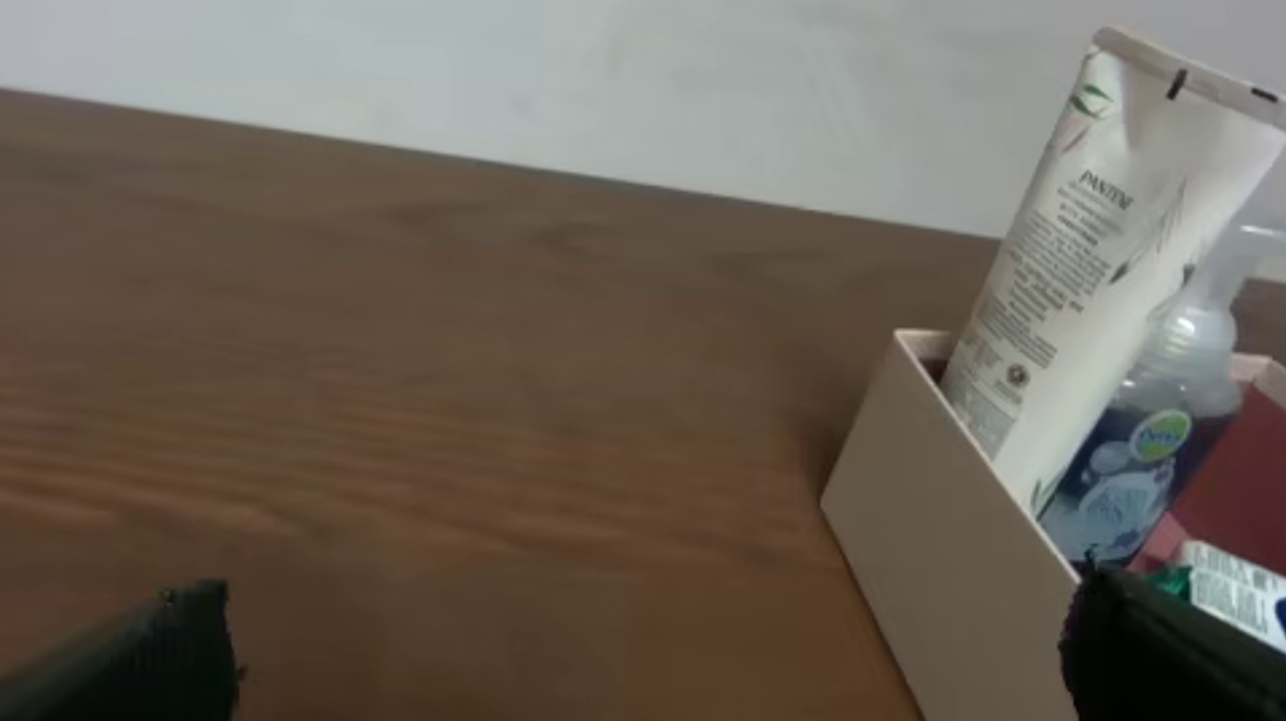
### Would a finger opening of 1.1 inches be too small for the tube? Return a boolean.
true

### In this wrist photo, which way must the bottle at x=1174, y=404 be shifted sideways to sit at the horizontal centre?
left

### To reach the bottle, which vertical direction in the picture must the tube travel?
down

